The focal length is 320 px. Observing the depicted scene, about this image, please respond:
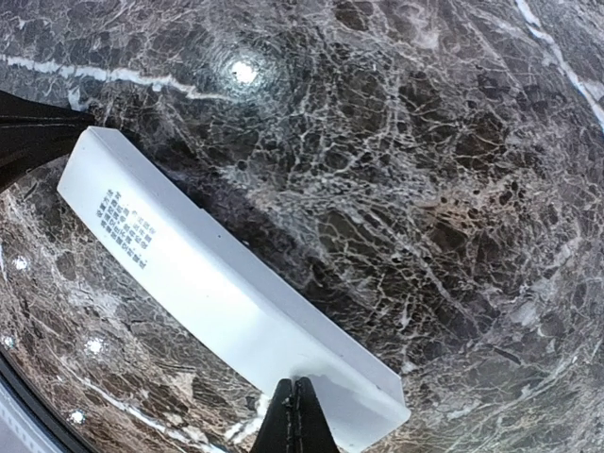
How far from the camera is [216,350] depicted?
0.097 metres

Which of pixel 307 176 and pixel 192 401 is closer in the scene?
pixel 307 176

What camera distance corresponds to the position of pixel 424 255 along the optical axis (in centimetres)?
10.6

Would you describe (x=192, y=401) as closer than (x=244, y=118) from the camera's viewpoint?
No

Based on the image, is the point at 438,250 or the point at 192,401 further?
the point at 192,401

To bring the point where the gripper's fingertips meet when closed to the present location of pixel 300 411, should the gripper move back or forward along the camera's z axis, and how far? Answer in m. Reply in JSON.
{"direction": "back", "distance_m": 0.021}

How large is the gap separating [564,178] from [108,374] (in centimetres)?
23.2

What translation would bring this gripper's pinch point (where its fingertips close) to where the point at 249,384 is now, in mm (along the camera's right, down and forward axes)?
(-19, 16, 33)

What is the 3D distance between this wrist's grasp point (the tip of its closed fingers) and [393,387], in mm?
35

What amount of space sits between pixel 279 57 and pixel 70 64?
11.1 cm

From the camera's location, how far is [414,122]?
0.100 metres

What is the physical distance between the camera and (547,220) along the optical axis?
3.73 inches

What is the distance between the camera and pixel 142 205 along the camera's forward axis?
3.69 inches

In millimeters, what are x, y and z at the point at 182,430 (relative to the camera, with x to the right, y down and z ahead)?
(-58, 107, 141)

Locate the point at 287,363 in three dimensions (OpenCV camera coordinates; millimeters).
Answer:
(-2, 42, 93)

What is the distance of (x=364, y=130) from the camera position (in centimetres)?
10.4

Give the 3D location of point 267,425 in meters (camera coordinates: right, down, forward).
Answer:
(-0.006, 0.047, 0.067)

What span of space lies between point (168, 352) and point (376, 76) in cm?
14.2

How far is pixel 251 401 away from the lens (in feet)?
0.421

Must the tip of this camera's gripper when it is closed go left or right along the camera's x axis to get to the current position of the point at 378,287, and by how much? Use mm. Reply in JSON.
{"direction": "right", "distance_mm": 30}

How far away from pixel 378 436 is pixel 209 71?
0.471 ft

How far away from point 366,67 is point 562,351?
0.142m

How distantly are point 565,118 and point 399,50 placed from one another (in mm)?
70

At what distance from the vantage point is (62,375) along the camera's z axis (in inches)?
6.11

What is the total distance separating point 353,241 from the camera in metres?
0.110
